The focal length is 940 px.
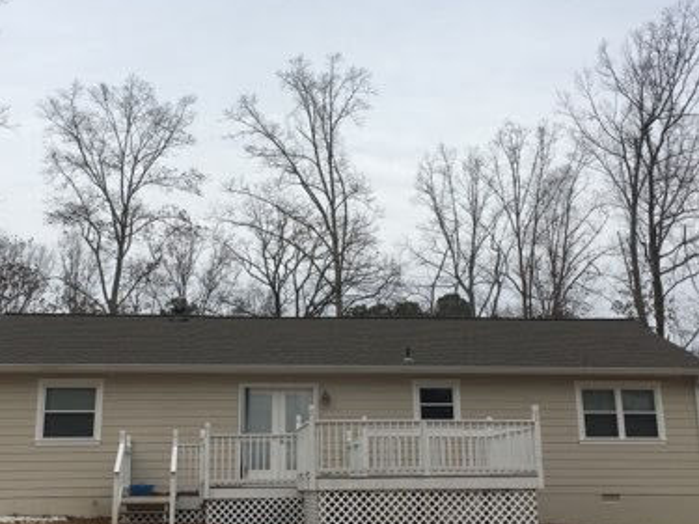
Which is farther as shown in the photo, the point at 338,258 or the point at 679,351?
the point at 338,258

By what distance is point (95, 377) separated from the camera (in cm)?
1760

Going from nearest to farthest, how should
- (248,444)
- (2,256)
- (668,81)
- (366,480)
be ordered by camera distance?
1. (366,480)
2. (248,444)
3. (668,81)
4. (2,256)

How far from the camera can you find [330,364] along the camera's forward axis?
705 inches

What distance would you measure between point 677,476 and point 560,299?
17.1 meters

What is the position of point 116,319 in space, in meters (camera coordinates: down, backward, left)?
(1.27, -20.61, 5.11)

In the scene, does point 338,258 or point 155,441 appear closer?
point 155,441

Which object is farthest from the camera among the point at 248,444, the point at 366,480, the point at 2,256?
the point at 2,256

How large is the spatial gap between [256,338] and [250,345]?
62cm

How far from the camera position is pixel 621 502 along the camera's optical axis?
1829cm

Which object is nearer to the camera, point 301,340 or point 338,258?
point 301,340

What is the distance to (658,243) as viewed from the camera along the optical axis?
31841 millimetres

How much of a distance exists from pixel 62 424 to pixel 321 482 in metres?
5.98

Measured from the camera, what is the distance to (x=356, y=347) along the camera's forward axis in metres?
19.1

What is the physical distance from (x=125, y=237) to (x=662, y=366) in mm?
23603

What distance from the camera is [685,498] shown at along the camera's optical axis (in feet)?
60.4

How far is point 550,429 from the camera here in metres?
18.5

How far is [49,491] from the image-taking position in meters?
17.0

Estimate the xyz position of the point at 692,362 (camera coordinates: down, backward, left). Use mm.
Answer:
(1951, -18826, -6674)

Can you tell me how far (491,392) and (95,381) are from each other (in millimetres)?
7555

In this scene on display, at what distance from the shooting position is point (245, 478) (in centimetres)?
1610

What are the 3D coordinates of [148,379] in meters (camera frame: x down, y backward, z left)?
(2.21, -17.78, 3.80)

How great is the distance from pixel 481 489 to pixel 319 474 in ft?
7.80
